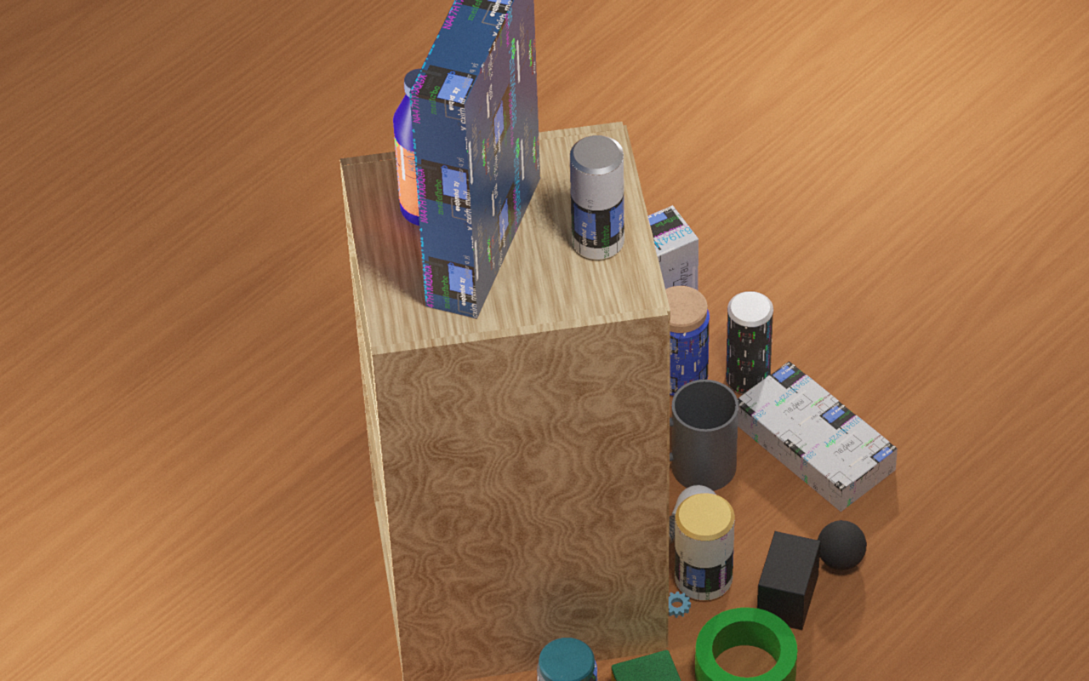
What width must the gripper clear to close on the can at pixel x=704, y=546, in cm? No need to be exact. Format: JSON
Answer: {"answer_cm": 7}
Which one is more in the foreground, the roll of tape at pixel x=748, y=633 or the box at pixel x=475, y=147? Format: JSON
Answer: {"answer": "box"}
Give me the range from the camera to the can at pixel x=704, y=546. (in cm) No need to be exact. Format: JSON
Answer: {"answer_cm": 386}
